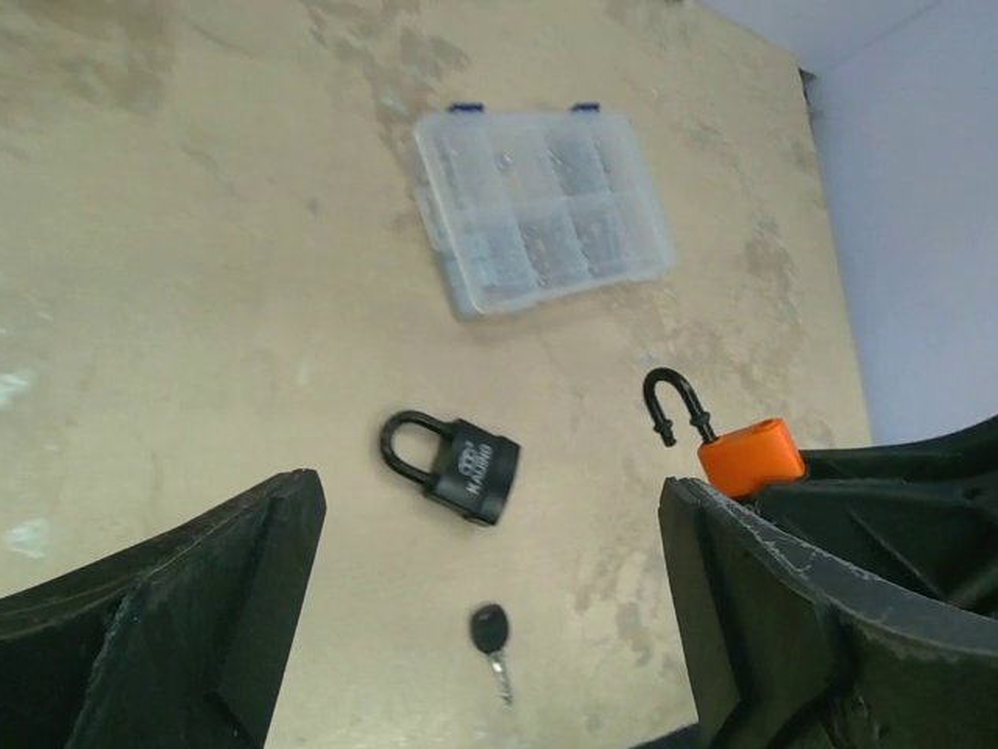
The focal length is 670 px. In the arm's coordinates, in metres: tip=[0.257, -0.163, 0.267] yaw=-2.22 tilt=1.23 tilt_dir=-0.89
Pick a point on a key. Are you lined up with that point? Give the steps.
Key: at (488, 624)
Going straight down, the gripper lands at: (233, 552)
Gap right in the picture ~ 0.158 m
Gap up in the picture ~ -0.037 m
Picture right, in the arm's axes = (cos(yaw), sin(yaw)) = (cos(-2.22), sin(-2.22)) = (-0.605, -0.797)
Picture up, in the arm's axes = (-sin(yaw), cos(yaw)) = (0.797, -0.605)
Move = gap right * picture right + gap up * picture up = 0.158 * (-0.605, -0.797) + (-0.037) * (0.797, -0.605) = (-0.125, -0.104) m
Target = tip + move = (0.257, -0.163) + (-0.125, -0.104) = (0.132, -0.267) m
Distance to move = sqrt((-0.125)**2 + (-0.104)**2) = 0.163 m
Lined up (within 0.02 m)? 0.163 >= 0.02, so no
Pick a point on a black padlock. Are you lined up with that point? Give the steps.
Black padlock: at (474, 461)
Going straight down, the gripper lands at: (233, 552)
Gap right in the picture ~ 0.129 m
Gap up in the picture ~ 0.059 m
Picture right, in the arm's axes = (cos(yaw), sin(yaw)) = (cos(-2.22), sin(-2.22)) = (-0.605, -0.797)
Picture up, in the arm's axes = (-sin(yaw), cos(yaw)) = (0.797, -0.605)
Move = gap right * picture right + gap up * picture up = 0.129 * (-0.605, -0.797) + 0.059 * (0.797, -0.605) = (-0.031, -0.139) m
Target = tip + move = (0.257, -0.163) + (-0.031, -0.139) = (0.226, -0.302) m
Distance to move = sqrt((-0.031)**2 + (-0.139)**2) = 0.142 m
Lined up (within 0.02 m)? 0.142 >= 0.02, so no
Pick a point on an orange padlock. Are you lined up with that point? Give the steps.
Orange padlock: at (750, 456)
Going straight down, the gripper lands at: (233, 552)
Gap right in the picture ~ 0.178 m
Gap up in the picture ~ 0.040 m
Picture right, in the arm's axes = (cos(yaw), sin(yaw)) = (cos(-2.22), sin(-2.22)) = (-0.605, -0.797)
Picture up, in the arm's axes = (-sin(yaw), cos(yaw)) = (0.797, -0.605)
Move = gap right * picture right + gap up * picture up = 0.178 * (-0.605, -0.797) + 0.040 * (0.797, -0.605) = (-0.076, -0.166) m
Target = tip + move = (0.257, -0.163) + (-0.076, -0.166) = (0.181, -0.329) m
Distance to move = sqrt((-0.076)**2 + (-0.166)**2) = 0.183 m
Lined up (within 0.02 m)? 0.183 >= 0.02, so no
